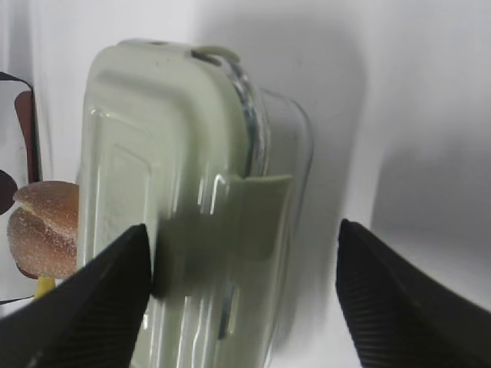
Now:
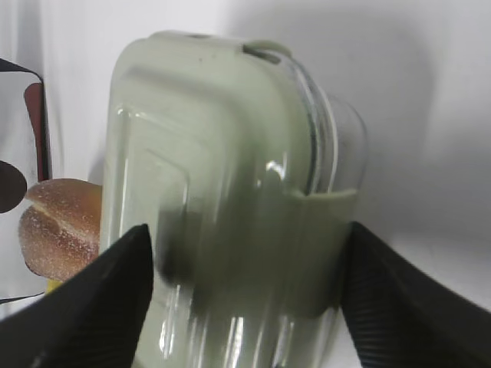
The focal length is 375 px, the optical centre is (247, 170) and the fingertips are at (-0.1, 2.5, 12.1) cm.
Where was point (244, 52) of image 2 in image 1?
[192, 56]
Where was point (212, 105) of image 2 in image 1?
[166, 103]
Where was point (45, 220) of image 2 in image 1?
[32, 219]
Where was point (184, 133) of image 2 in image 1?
[145, 129]
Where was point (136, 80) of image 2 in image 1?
[106, 83]
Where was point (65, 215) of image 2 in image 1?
[50, 214]
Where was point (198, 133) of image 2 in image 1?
[155, 129]
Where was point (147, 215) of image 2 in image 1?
[117, 207]
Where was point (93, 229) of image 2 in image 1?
[76, 226]
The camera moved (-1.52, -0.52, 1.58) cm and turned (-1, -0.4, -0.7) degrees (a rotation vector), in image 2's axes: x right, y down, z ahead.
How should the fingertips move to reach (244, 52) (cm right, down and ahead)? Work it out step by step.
In image 1: (192, 56)
Lens distortion: small
Without the rotation = (192, 56) rotated by (1, 0.4, 0.7) degrees = (196, 48)
Shift in x = 196 − 244 = -48 px
Pixels from centre = 196 − 247 = -51 px
Depth = (focal length × move right − pixels from centre × move ahead) ÷ shift = (375 × (-1.52) − (-51) × 1.58) ÷ (-48) = (-570 − (-80.58)) ÷ (-48) = -489.42 ÷ (-48) = 10.2 cm
Right of the camera = (x − centre x) × depth ÷ focal length = (244 − 247) × 10.2 ÷ 375 = -0.1 cm
Down from the camera = (y − centre y) × depth ÷ focal length = (52 − 170) × 10.2 ÷ 375 = -3.2 cm
From the fingertips = (right, down, depth) − fingertips = (-0.1, -3.2, 10.2) − (-0.1, 2.5, 12.1) = (0.0, -5.7, -1.9) cm
Between the fingers? no
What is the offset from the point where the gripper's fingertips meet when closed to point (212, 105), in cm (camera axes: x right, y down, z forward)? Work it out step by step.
In image 1: (166, 103)
Lens distortion: small
Without the rotation = (166, 103) rotated by (1, 0.4, 0.7) degrees = (169, 95)
Shift in x = 169 − 212 = -43 px
Pixels from centre = 169 − 247 = -78 px
Depth = (focal length × move right − pixels from centre × move ahead) ÷ shift = (375 × (-1.52) − (-78) × 1.58) ÷ (-43) = (-570 − (-123.24)) ÷ (-43) = -446.76 ÷ (-43) = 10.4 cm
Right of the camera = (x − centre x) × depth ÷ focal length = (212 − 247) × 10.4 ÷ 375 = -1.0 cm
Down from the camera = (y − centre y) × depth ÷ focal length = (105 − 170) × 10.4 ÷ 375 = -1.8 cm
From the fingertips = (right, down, depth) − fingertips = (-1.0, -1.8, 10.4) − (-0.1, 2.5, 12.1) = (-0.9, -4.3, -1.7) cm
Between the fingers? no
